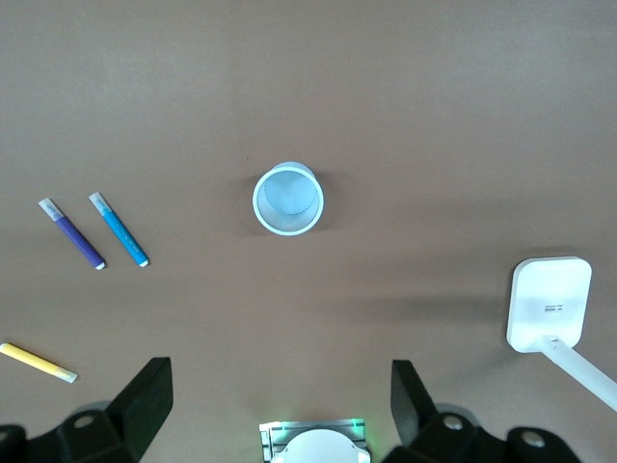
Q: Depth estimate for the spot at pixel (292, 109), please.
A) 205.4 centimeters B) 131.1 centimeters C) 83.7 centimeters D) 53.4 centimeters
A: D
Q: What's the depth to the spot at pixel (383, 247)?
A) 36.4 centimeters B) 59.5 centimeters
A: B
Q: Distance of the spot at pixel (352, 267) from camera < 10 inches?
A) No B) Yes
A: A
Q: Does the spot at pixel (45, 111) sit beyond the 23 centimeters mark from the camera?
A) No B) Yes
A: B
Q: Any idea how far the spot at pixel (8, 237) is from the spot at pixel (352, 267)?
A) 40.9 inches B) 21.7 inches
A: B
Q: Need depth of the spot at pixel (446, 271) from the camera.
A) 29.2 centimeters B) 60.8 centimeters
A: B
